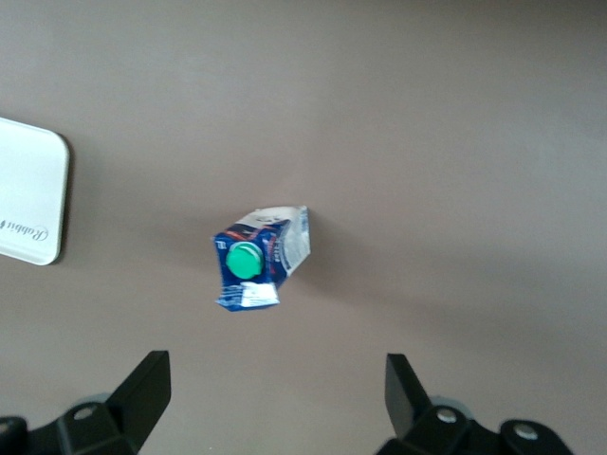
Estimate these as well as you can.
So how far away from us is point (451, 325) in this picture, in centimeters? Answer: I'd say 52.7 centimeters.
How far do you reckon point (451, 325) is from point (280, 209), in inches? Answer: Somewhere around 11.7 inches.
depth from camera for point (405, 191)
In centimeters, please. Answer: It's 50.2 centimeters away.
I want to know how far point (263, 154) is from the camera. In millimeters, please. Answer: Close to 521 millimeters.
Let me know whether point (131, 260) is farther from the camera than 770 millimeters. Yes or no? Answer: No.
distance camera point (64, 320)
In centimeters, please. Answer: Roughly 62.7 centimeters.
